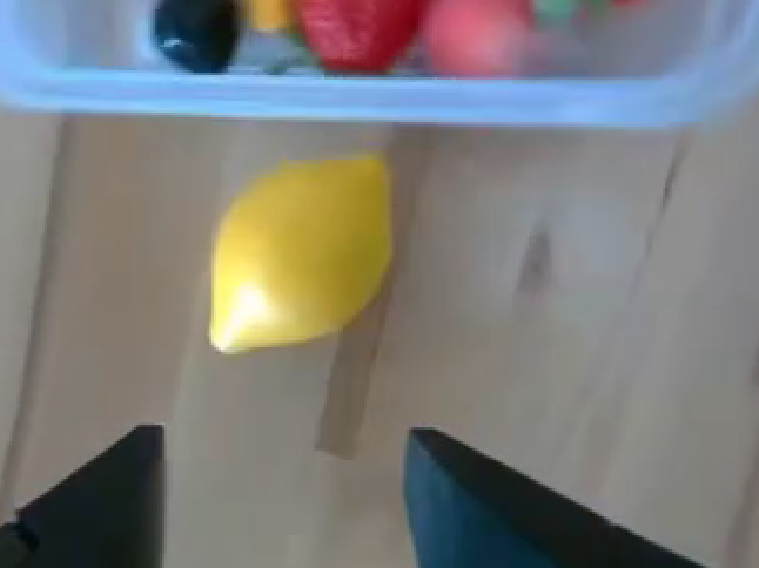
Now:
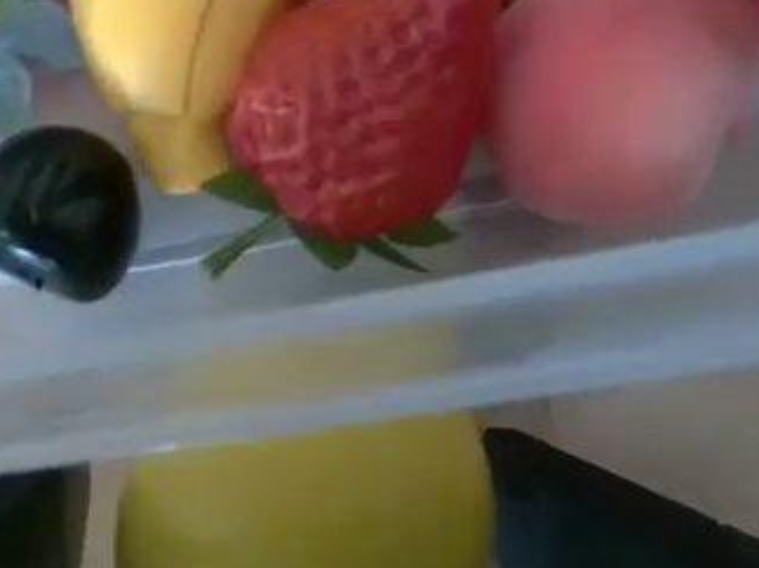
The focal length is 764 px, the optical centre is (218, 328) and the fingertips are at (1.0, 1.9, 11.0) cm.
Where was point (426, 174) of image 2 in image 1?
[386, 44]
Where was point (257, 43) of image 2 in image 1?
out of view
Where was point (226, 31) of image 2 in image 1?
out of view
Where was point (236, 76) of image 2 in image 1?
out of view
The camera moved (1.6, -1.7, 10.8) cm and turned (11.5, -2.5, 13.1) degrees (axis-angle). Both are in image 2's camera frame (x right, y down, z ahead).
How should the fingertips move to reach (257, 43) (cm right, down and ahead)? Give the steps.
Same point in image 1: out of view, so can't triangulate
Depth by eye: about 9.9 cm
Right of the camera = (x - centre x) * depth / focal length = (257 - 218) * 9.9 / 764 = 0.5 cm
Down from the camera = (y - centre y) * depth / focal length = (43 - 328) * 9.9 / 764 = -3.7 cm
From the fingertips = (right, down, depth) - fingertips = (0.5, -3.7, 9.9) - (1.0, 1.9, 11.0) = (-0.5, -5.6, -1.1) cm
Is that point where the fingertips would close? no
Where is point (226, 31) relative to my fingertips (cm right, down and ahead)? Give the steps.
Same point in image 1: out of view, so can't triangulate
Depth by eye: about 9.7 cm
Right of the camera = (x - centre x) * depth / focal length = (226 - 218) * 9.7 / 764 = 0.1 cm
Down from the camera = (y - centre y) * depth / focal length = (31 - 328) * 9.7 / 764 = -3.8 cm
From the fingertips = (right, down, depth) - fingertips = (0.1, -3.8, 9.7) - (1.0, 1.9, 11.0) = (-0.9, -5.7, -1.3) cm
Is that point where the fingertips would close? no
